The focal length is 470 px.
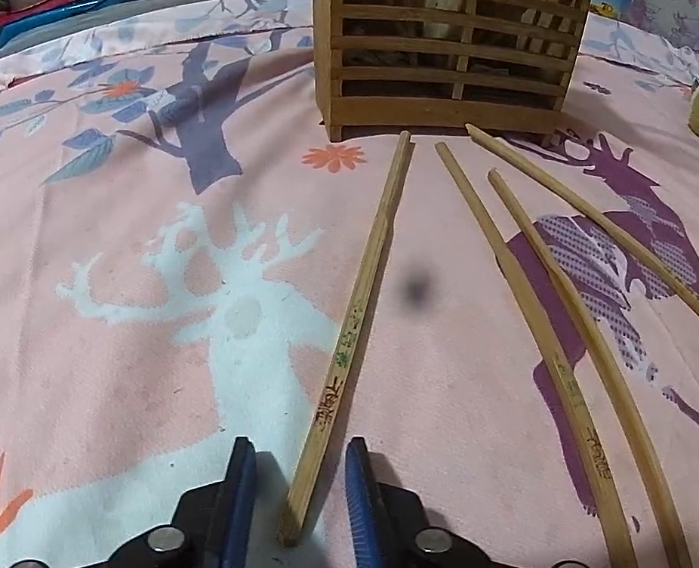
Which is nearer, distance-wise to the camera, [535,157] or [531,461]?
[531,461]

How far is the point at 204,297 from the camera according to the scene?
0.514 feet

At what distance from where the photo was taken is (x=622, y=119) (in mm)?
309

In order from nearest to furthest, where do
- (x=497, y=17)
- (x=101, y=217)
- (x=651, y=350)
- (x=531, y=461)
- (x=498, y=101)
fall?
(x=531, y=461) < (x=651, y=350) < (x=101, y=217) < (x=497, y=17) < (x=498, y=101)

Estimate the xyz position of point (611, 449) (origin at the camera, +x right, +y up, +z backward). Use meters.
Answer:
(0.090, -0.052, -0.131)

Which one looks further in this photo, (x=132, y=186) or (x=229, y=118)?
(x=229, y=118)

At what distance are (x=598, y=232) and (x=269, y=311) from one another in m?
0.16

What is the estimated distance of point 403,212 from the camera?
19.9cm

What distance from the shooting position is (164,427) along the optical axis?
123 mm

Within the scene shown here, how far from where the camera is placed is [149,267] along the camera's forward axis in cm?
16.4

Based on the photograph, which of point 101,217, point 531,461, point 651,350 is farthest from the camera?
point 101,217

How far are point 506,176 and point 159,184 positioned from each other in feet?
0.56

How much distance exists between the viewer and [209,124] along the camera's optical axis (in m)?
0.24

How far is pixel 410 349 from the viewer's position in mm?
151

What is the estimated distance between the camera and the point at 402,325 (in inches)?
6.19

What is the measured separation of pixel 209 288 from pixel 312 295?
3.7 centimetres

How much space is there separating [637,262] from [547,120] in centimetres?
10.7

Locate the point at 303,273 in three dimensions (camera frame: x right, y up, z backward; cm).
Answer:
(-1.7, 0.4, -16.9)

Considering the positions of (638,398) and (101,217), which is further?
(101,217)

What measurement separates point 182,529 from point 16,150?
0.27m

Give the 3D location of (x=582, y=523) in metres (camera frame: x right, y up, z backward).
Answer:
(0.073, -0.069, -0.114)

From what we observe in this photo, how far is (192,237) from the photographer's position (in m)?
0.18
